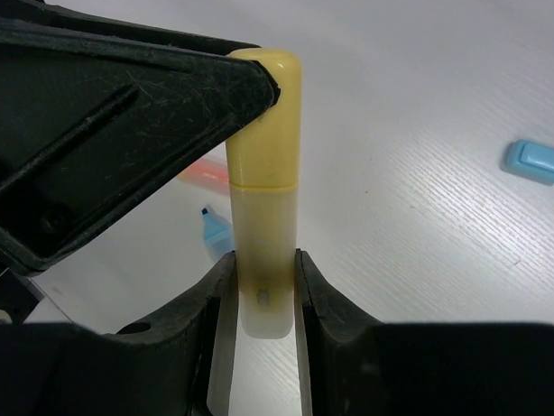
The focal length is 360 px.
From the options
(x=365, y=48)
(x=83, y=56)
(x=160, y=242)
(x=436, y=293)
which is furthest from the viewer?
(x=160, y=242)

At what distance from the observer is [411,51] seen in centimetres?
28.5

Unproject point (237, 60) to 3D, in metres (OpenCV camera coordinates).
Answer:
(-0.010, -0.037, 0.091)

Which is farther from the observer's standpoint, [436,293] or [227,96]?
[436,293]

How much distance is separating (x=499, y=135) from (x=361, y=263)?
5.65 inches

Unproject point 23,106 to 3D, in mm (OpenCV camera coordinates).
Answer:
(-64, -26, 90)

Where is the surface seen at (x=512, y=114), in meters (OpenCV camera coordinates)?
(0.179, -0.071, 0.268)

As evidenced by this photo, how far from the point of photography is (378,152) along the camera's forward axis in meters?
0.284

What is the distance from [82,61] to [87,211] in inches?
1.61

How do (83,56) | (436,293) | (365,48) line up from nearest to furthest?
1. (83,56)
2. (436,293)
3. (365,48)

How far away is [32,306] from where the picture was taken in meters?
0.330

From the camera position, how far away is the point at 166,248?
31.1 cm

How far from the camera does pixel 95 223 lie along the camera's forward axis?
103mm

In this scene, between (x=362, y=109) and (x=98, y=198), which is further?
(x=362, y=109)

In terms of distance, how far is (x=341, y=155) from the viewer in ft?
0.949

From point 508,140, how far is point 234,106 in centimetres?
25.6

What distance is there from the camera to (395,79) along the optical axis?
28.5cm

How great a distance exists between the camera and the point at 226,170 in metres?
0.299

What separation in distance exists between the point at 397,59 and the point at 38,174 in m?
0.272

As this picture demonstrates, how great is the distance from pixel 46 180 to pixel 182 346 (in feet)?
0.228

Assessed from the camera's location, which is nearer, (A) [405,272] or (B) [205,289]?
(B) [205,289]

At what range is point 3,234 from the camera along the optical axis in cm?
9.3

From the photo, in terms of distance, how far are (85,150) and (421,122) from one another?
0.829 ft
